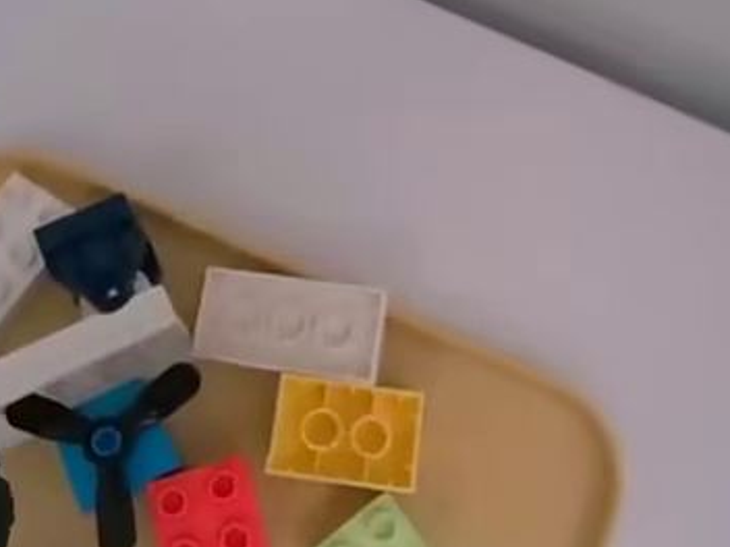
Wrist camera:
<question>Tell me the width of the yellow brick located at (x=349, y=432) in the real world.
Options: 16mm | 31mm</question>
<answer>31mm</answer>
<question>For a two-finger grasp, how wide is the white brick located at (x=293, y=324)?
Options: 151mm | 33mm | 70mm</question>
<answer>33mm</answer>
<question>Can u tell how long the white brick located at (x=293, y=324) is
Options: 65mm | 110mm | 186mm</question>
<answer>65mm</answer>
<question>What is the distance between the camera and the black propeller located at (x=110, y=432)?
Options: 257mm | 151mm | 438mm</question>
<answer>257mm</answer>
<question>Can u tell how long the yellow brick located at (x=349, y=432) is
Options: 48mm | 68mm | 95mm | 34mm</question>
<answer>48mm</answer>
